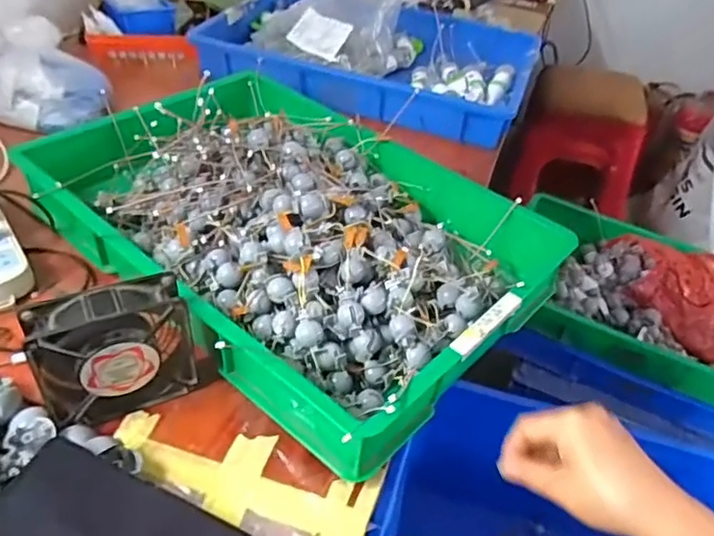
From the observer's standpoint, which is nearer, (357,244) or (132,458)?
(132,458)

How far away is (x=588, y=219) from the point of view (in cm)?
139.2

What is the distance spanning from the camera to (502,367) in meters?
1.184

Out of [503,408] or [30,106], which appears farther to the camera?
[503,408]

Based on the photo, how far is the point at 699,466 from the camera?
3.505 feet

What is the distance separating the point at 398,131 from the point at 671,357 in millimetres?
630

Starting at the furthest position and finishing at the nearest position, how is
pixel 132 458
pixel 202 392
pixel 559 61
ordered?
1. pixel 559 61
2. pixel 202 392
3. pixel 132 458

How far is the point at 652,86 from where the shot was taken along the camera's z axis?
8.015 ft

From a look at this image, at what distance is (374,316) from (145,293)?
20.4 cm

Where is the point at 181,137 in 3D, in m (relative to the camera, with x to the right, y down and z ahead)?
(-0.207, -0.155, 0.719)

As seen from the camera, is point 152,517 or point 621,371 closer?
point 152,517

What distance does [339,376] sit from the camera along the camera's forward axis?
55.5cm

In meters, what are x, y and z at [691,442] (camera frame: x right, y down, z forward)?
(0.618, 0.323, 1.087)

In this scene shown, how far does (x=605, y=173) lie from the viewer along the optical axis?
182.9 cm

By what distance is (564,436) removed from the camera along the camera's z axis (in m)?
0.411

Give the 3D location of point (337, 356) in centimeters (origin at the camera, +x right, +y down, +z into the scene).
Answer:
(-1.7, 8.0, 54.5)

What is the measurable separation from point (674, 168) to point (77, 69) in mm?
2084

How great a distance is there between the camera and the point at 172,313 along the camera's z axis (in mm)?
500

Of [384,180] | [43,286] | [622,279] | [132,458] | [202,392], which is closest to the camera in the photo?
[132,458]

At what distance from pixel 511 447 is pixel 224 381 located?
275mm

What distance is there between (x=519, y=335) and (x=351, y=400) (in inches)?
27.91

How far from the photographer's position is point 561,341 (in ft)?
3.673

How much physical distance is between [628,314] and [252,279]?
0.846 metres
